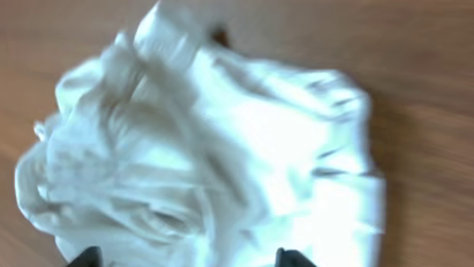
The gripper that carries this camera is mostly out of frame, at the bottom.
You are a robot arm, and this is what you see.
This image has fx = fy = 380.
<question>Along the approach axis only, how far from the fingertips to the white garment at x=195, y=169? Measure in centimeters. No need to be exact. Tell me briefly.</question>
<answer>Roughly 13 cm ahead of the tips.</answer>
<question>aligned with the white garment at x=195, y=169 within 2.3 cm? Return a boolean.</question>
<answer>False</answer>
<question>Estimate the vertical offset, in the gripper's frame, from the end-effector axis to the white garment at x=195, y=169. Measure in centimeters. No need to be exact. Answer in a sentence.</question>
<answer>Go 5 cm down.</answer>
